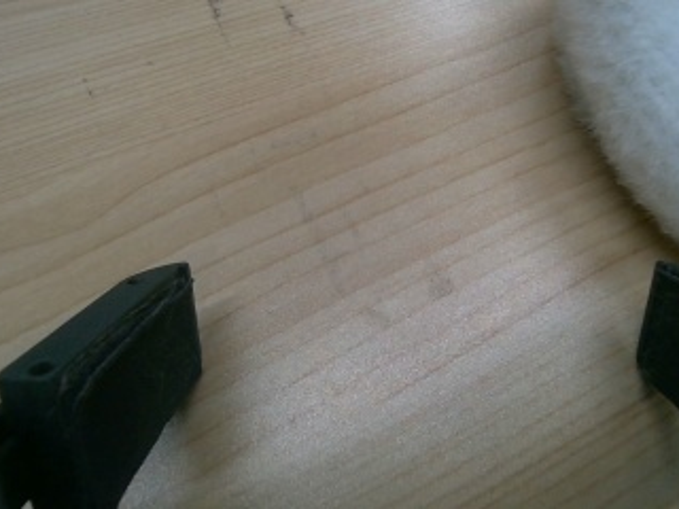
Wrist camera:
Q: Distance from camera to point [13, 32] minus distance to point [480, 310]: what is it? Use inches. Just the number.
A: 2.2
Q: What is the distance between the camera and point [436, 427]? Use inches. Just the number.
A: 3.6
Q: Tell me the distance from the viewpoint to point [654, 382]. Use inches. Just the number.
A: 3.4
